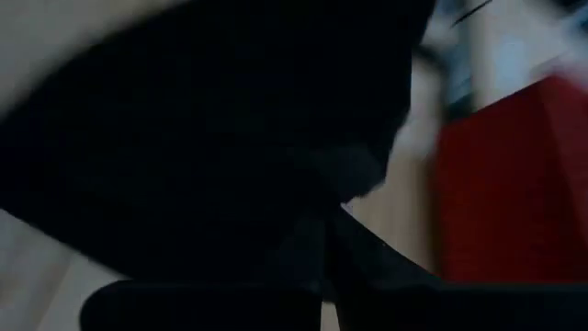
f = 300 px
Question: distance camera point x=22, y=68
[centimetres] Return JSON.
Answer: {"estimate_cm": 32}

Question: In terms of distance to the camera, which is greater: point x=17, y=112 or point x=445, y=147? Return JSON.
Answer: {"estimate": "point x=445, y=147"}

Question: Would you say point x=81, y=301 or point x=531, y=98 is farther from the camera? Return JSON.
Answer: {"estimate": "point x=531, y=98"}

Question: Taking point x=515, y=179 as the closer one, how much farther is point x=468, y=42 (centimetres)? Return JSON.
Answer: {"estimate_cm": 38}

